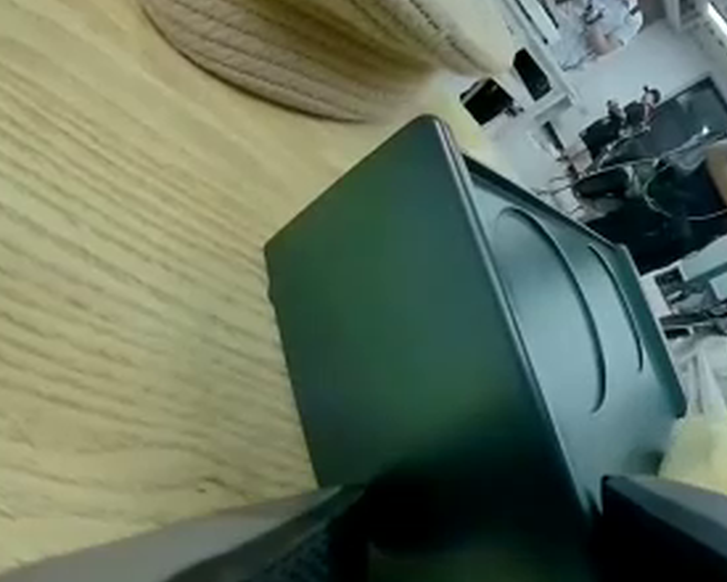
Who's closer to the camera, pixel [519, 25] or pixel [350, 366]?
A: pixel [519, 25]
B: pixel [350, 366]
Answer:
B
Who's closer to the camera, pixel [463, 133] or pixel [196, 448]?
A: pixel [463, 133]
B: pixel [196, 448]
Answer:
B
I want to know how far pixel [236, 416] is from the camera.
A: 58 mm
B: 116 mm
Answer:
B
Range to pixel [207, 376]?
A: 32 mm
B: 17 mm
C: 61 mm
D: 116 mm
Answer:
D
